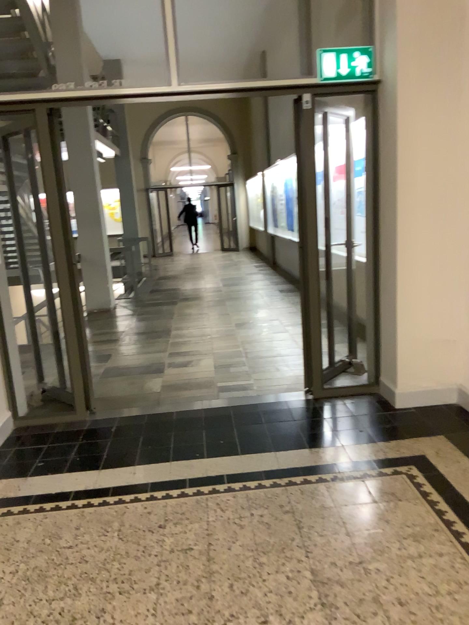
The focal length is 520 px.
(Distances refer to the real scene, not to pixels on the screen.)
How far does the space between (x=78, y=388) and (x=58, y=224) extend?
115 cm

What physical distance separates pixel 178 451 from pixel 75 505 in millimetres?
692

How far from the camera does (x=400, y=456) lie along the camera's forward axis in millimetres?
2855

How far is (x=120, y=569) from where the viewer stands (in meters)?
2.12

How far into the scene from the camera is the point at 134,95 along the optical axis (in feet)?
10.9

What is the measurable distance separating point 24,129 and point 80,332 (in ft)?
5.08

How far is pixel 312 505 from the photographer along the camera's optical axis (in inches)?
97.0

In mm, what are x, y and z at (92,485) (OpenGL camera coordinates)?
(-757, -930, -2750)

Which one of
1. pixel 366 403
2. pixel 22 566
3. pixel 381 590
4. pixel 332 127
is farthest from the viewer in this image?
pixel 332 127

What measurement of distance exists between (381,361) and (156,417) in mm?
1609

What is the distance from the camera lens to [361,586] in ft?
6.35

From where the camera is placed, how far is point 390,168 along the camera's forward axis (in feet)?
10.6

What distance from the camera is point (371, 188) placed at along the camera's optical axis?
377 cm

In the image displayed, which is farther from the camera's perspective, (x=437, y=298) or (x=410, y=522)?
(x=437, y=298)

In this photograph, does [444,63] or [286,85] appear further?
[286,85]

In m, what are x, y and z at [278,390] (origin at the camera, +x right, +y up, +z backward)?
(0.33, -0.61, -3.97)

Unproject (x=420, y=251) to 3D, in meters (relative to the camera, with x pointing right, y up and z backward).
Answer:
(1.19, 0.38, -3.35)

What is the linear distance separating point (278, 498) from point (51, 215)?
2.35 meters

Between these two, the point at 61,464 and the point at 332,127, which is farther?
the point at 332,127

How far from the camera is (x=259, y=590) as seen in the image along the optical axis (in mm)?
1945

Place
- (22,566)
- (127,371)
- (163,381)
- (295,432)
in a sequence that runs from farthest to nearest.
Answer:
1. (127,371)
2. (163,381)
3. (295,432)
4. (22,566)

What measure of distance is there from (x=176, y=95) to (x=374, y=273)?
1.89m

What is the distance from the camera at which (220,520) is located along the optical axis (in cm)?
241
